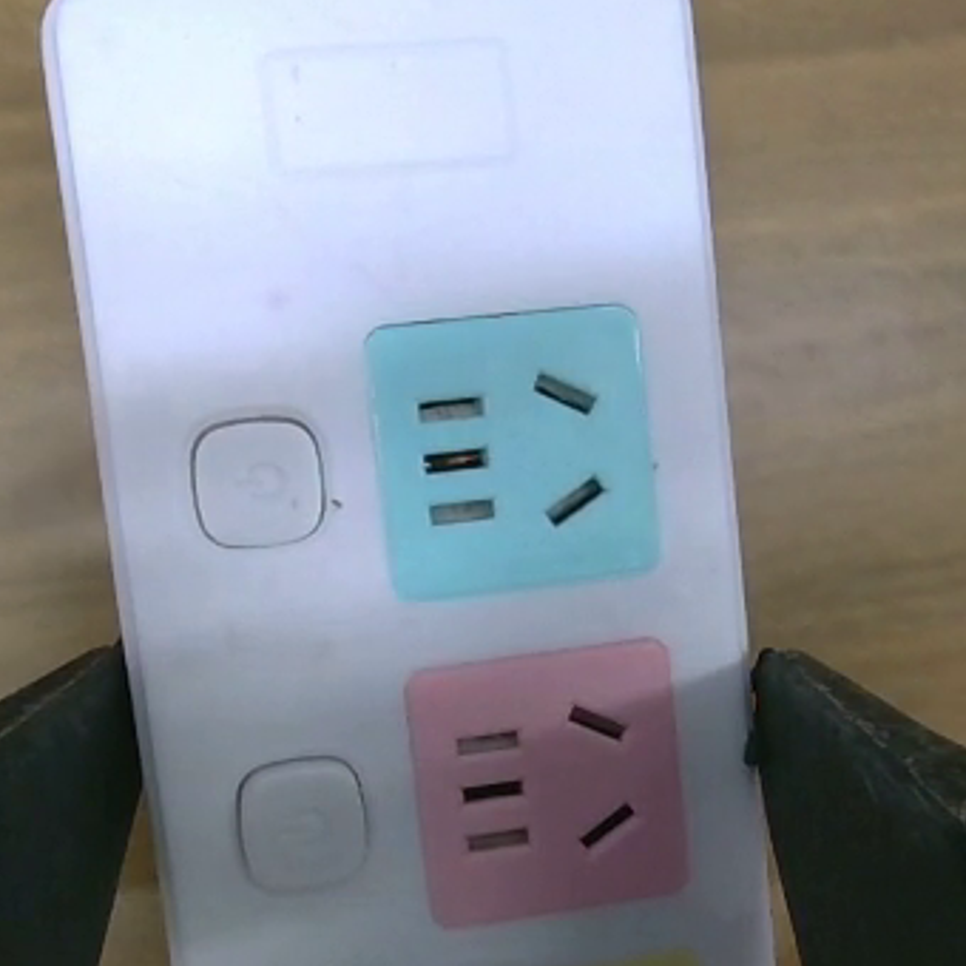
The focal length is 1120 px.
Question: If the white adapter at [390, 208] were pushed sideways until it fit snugly against the free pink socket, which way would it travel in the photo, left or right? Answer in JSON.
Answer: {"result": "right"}

Question: Turn the picture a quarter turn counterclockwise: would the white adapter be above or below the free pink socket? Answer in JSON.
Answer: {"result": "below"}

Question: If the picture were flipped upside down, would the white adapter be below the free pink socket? Answer in JSON.
Answer: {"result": "yes"}

